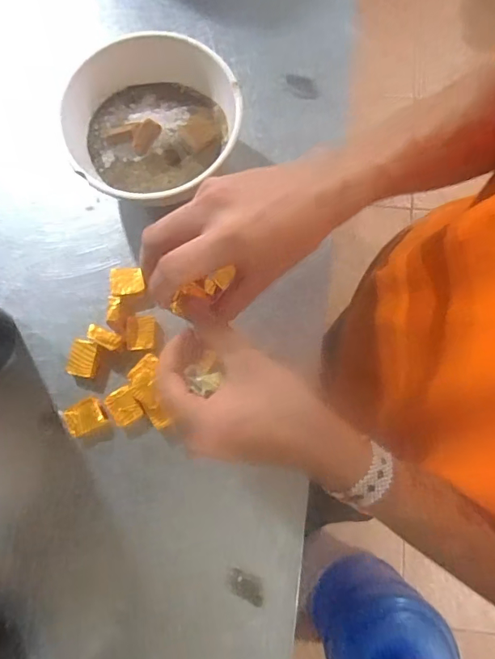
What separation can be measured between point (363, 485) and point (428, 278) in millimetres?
191

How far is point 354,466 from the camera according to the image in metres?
0.288

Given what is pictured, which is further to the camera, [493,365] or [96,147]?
[96,147]

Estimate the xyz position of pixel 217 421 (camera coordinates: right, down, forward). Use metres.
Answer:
(-0.018, 0.055, 0.282)

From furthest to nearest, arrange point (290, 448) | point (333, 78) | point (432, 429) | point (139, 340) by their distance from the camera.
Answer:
1. point (333, 78)
2. point (139, 340)
3. point (432, 429)
4. point (290, 448)

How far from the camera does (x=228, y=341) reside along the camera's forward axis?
305mm

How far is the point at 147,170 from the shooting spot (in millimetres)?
414

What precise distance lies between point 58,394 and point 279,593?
0.814 ft

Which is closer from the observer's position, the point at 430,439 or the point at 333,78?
the point at 430,439

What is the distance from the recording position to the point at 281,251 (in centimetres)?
28.9

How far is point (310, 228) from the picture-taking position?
0.298 m

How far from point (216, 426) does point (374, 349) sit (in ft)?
0.788

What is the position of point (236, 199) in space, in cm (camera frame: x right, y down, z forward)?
(-0.6, -7.4, 26.9)

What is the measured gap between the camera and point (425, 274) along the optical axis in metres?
0.396

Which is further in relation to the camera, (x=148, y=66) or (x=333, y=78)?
(x=333, y=78)

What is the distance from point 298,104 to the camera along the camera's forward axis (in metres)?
0.461

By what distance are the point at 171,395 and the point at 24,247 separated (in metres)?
0.255

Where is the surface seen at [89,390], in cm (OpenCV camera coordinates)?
(-13.9, 5.4, 41.3)

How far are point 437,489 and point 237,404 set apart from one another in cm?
14.9

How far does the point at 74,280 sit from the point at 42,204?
83 millimetres

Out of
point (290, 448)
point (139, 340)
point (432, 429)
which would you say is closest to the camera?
point (290, 448)

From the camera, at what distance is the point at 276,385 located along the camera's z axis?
0.291m

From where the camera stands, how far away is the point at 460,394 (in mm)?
334
